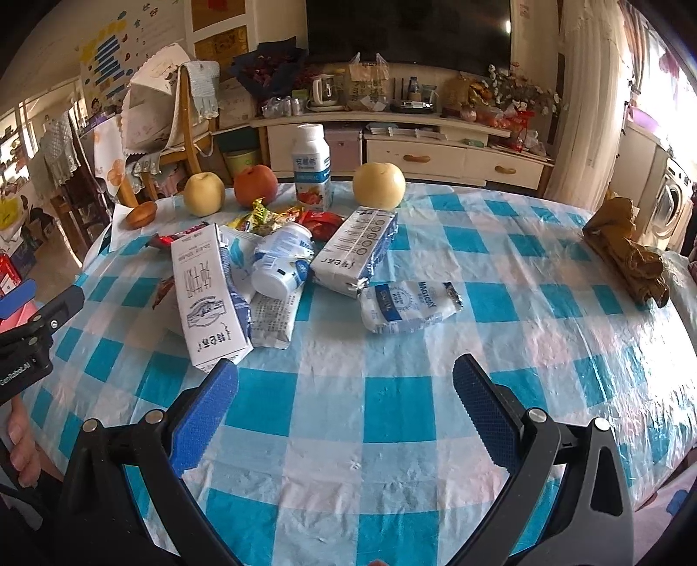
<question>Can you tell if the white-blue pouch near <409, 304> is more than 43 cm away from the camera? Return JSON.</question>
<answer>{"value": false}</answer>
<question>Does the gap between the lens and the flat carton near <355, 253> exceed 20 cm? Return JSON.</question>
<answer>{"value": true}</answer>
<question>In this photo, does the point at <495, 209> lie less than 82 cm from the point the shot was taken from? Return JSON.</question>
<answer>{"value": true}</answer>
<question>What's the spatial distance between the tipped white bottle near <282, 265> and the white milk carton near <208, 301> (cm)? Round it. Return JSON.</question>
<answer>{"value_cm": 8}</answer>
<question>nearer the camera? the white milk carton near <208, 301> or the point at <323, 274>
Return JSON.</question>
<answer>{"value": "white milk carton near <208, 301>"}</answer>
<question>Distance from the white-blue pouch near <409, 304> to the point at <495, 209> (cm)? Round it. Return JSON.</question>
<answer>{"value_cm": 31}</answer>
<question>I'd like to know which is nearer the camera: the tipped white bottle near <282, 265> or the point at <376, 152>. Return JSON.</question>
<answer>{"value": "tipped white bottle near <282, 265>"}</answer>
